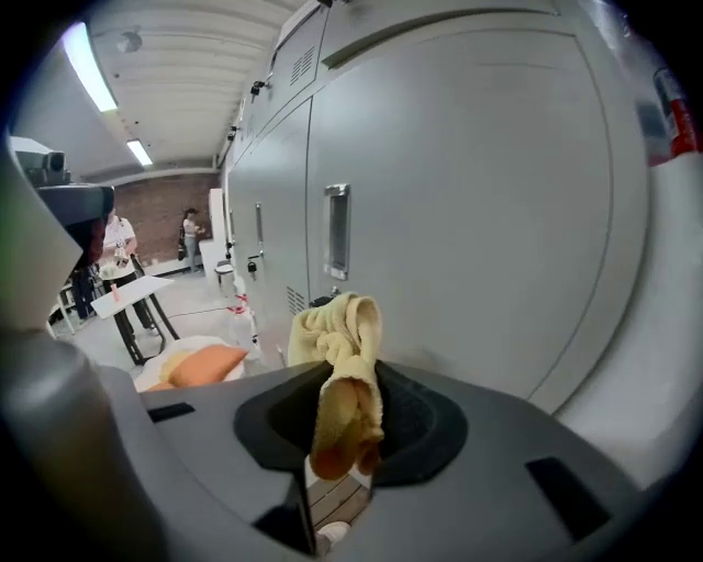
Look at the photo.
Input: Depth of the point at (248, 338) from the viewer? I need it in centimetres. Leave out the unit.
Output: 119.6
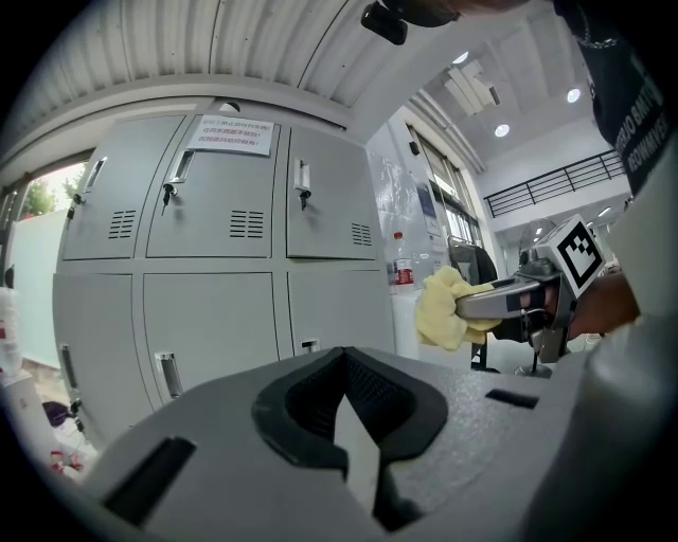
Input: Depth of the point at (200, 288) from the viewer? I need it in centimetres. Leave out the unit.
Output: 24.3
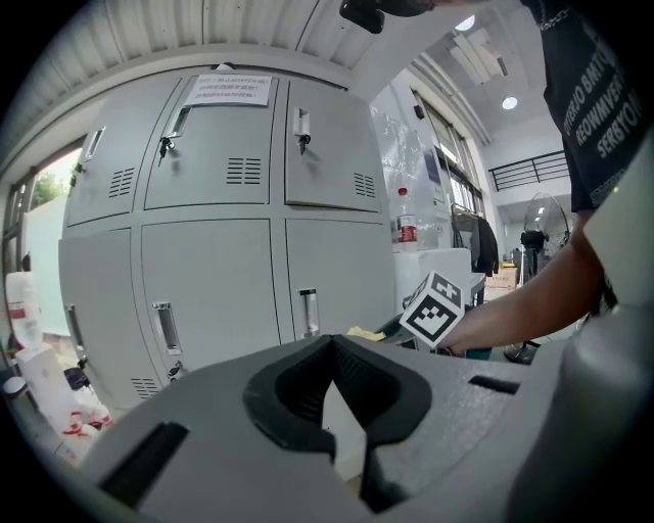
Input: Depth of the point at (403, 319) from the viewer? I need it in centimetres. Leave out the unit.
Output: 20.0
